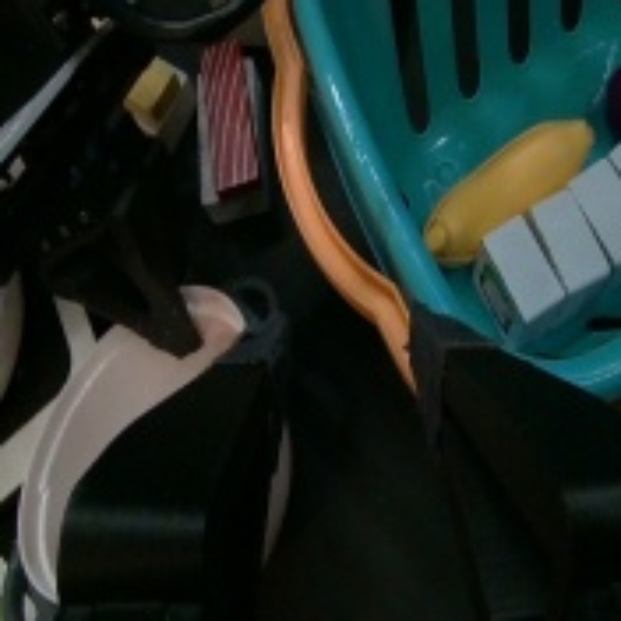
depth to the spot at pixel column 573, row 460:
7.8 cm
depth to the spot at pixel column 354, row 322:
29.8 cm
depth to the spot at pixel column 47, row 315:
33.5 cm
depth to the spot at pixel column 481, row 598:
10.6 cm
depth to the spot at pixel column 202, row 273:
32.8 cm
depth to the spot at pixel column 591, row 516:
7.2 cm
